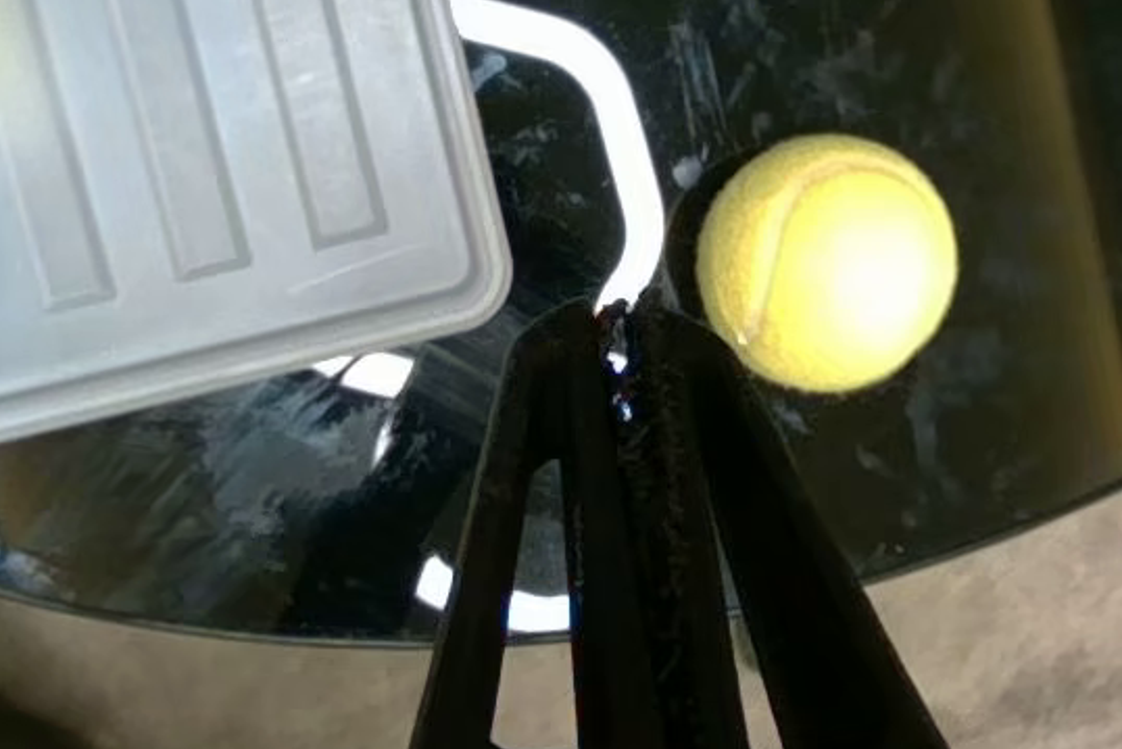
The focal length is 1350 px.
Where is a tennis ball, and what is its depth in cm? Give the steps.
Pixel: (831, 238)
Opposite edges: (699, 263), (956, 263)
Size in pixels = 956 − 699 = 257 px
Actual size ≈ 6.2 cm
Depth = focal length × actual size / size in pixels = 1350 × 6.2 / 257 = 32.6 cm
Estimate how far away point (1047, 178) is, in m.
0.377
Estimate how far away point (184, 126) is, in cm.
31.1
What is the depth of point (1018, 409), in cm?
38.7
